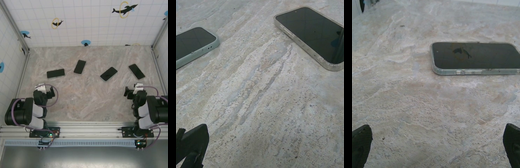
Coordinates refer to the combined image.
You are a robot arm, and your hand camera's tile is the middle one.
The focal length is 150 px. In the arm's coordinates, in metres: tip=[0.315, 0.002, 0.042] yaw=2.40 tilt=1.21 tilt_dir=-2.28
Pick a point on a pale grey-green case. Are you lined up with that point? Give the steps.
Pale grey-green case: pixel (193, 55)
Where the gripper would land if it went straight down: (283, 149)
Offset right in the image ~ -0.125 m
Offset up in the image ~ 0.124 m
Image right, in the arm's axes = (cos(yaw), sin(yaw)) = (cos(2.40), sin(2.40)) = (-0.737, 0.675)
Image up, in the arm's axes = (-sin(yaw), cos(yaw)) = (-0.675, -0.737)
Move = offset right * image right + offset up * image up = -0.125 * (-0.737, 0.675) + 0.124 * (-0.675, -0.737) = (0.008, -0.176) m
New position = tip + move = (0.315, 0.002) + (0.008, -0.176) = (0.323, -0.174) m
Distance to move = sqrt(0.008**2 + (-0.176)**2) = 0.176 m
Lined up (within 0.02 m)? 0.176 >= 0.02, so no
